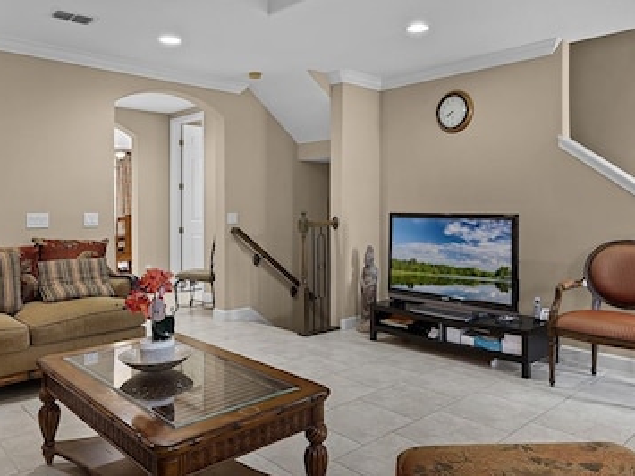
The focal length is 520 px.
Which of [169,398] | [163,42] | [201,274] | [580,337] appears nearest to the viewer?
[169,398]

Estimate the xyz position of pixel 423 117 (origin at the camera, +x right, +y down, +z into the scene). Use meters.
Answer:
(1.05, -1.22, 5.10)

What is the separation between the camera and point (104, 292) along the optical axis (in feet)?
13.1

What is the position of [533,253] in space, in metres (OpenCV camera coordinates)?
(1.84, 0.12, 4.41)

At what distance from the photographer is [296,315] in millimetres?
6537

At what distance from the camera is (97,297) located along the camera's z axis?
12.8 ft

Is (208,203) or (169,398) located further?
(208,203)

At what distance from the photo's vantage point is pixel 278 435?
1959 mm

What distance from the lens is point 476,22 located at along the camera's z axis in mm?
3677

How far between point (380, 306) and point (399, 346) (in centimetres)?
40

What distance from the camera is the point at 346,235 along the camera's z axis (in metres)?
5.22

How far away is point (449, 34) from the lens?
395 cm

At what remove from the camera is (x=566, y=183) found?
4.19 meters

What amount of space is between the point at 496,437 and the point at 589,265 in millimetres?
1730

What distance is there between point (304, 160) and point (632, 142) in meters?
3.46

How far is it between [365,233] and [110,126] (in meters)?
2.71

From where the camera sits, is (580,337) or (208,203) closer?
(580,337)

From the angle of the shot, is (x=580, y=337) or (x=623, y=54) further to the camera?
(x=623, y=54)

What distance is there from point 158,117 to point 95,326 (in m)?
4.48

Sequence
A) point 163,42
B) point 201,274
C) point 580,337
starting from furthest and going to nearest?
point 201,274
point 163,42
point 580,337

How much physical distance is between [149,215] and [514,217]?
5.14 m

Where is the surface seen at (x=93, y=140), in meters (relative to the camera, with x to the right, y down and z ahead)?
(-2.03, -0.90, 4.67)

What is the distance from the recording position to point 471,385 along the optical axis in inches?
145
